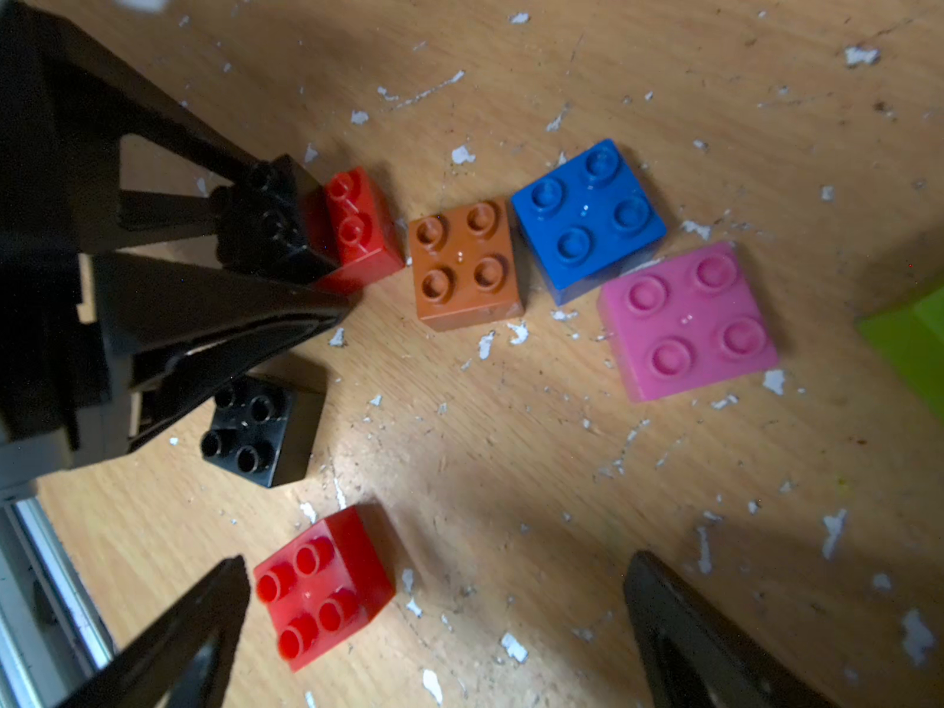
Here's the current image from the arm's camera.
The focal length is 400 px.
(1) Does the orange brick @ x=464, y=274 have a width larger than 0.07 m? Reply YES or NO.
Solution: NO
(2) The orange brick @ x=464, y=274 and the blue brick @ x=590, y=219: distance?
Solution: around 0.038 m
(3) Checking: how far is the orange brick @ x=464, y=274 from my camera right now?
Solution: around 0.120 m
